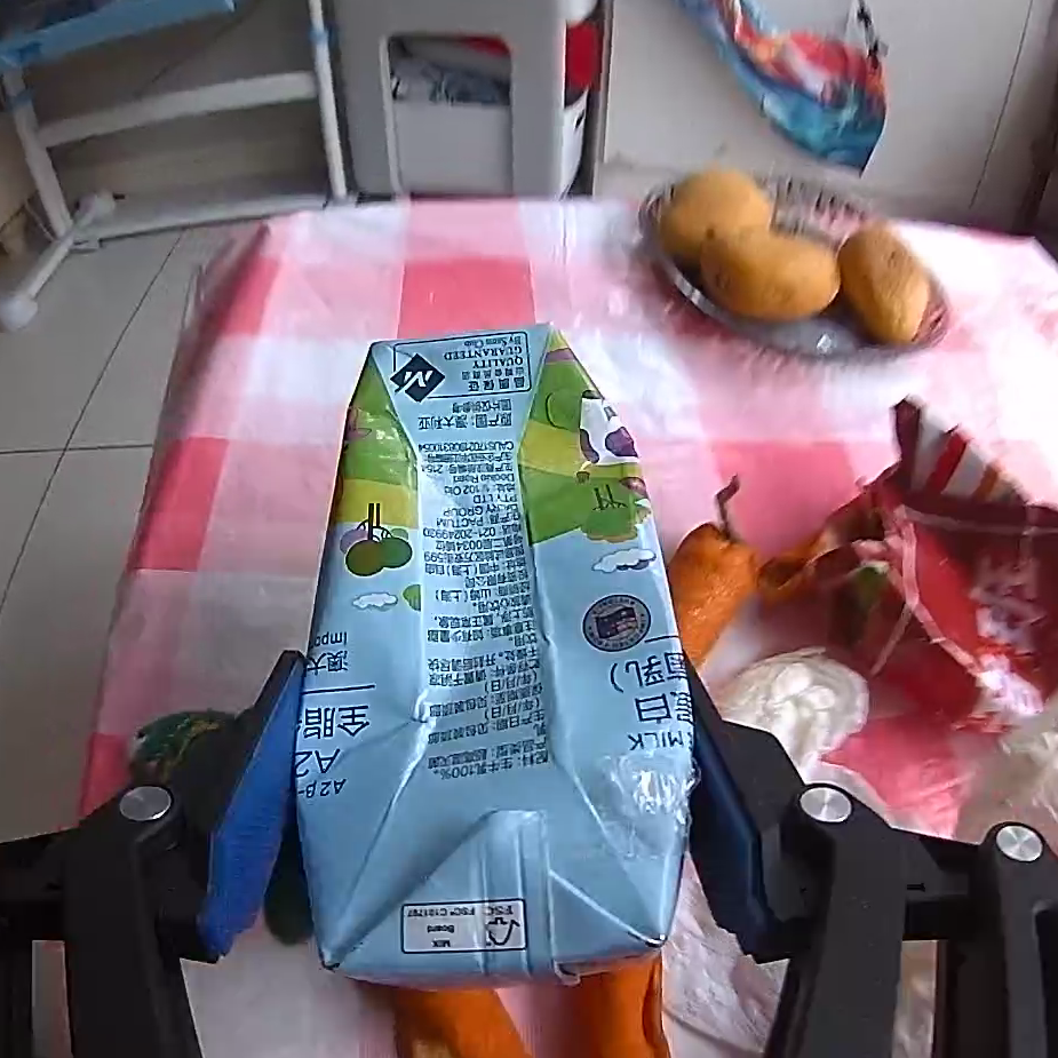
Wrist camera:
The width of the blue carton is 2.3 in.
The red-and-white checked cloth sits 4.7 in from the camera.
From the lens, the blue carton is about 4.0 in away.
